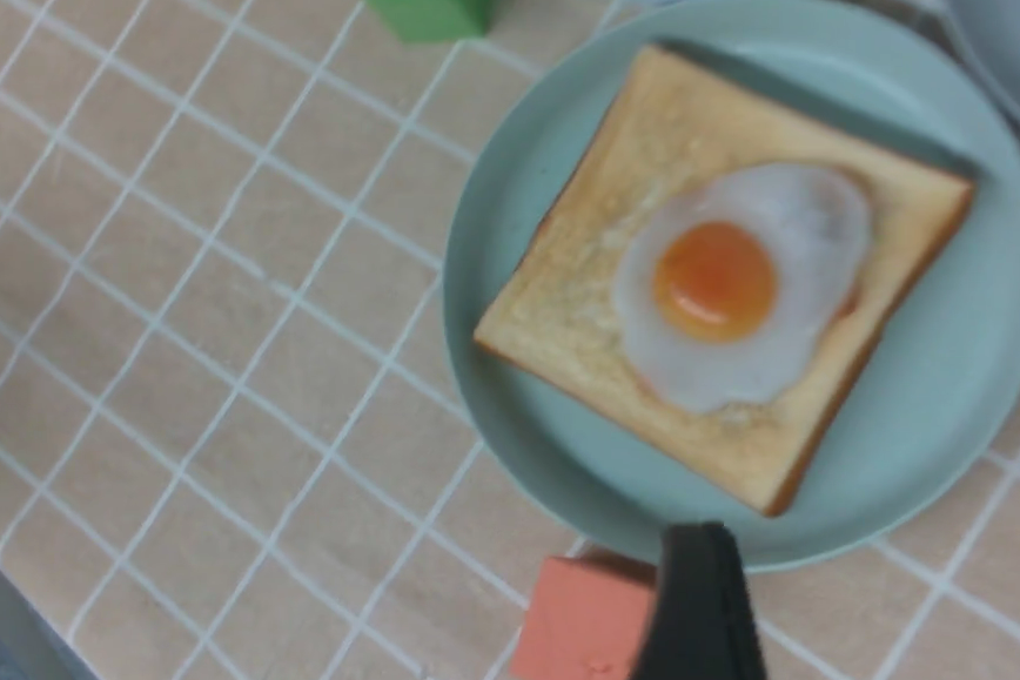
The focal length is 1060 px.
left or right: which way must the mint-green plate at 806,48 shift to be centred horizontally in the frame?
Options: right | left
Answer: left
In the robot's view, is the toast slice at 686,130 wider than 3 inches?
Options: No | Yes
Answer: Yes
